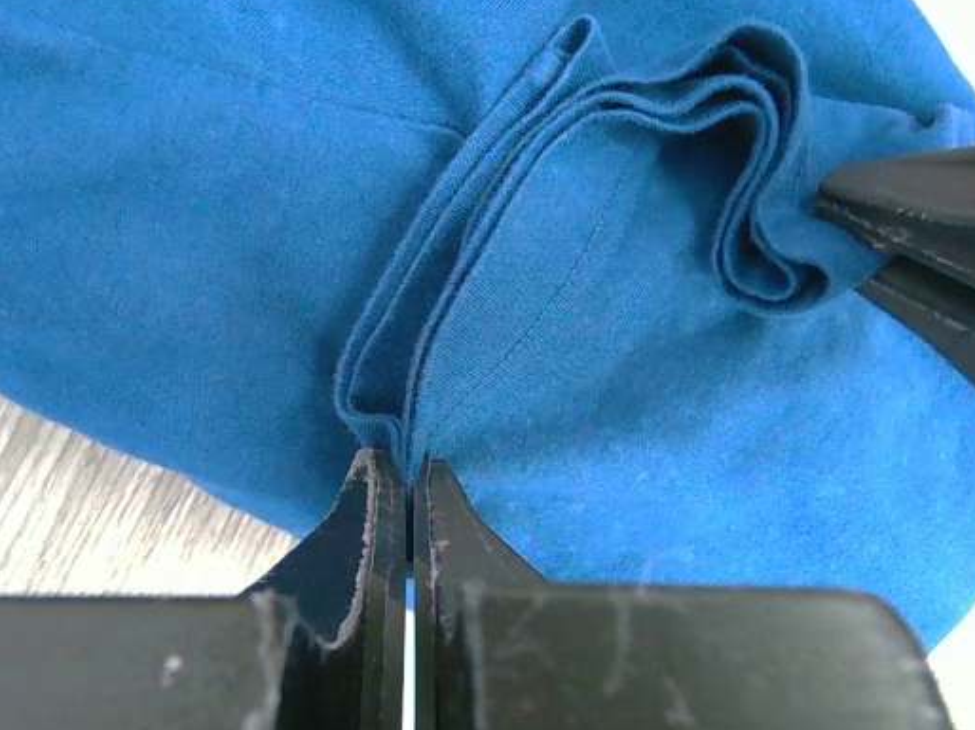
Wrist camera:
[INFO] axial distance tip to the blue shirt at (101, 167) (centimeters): 3
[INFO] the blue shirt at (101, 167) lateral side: left
